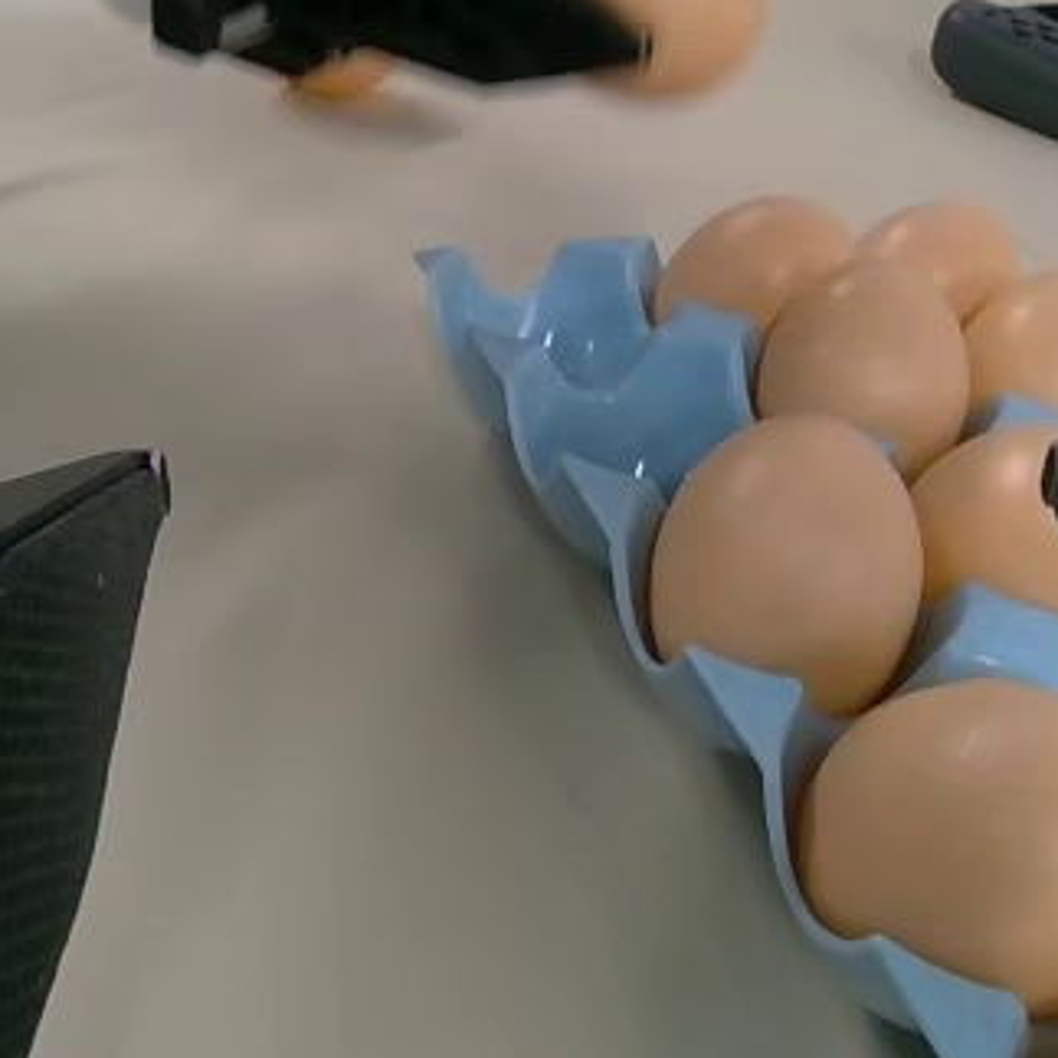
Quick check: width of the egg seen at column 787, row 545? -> 1.6 inches
